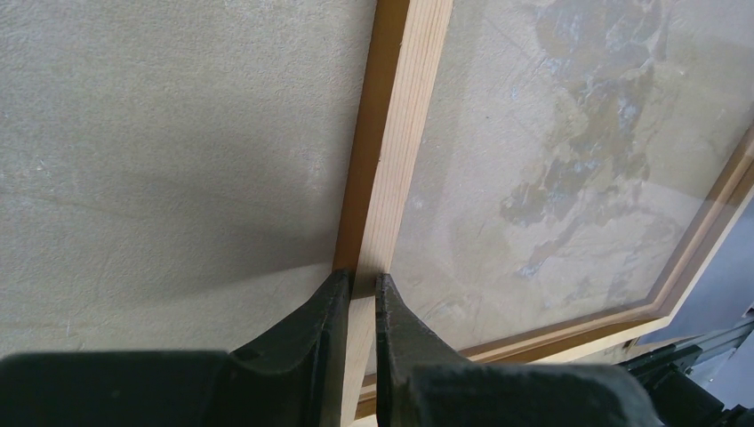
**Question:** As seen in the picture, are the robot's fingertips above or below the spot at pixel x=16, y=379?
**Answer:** Above.

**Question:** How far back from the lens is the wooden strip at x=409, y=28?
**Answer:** 116 mm.

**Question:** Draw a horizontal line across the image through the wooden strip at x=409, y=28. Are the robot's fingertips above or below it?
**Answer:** Below.

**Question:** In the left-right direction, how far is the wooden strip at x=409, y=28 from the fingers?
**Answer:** Right 16 mm.

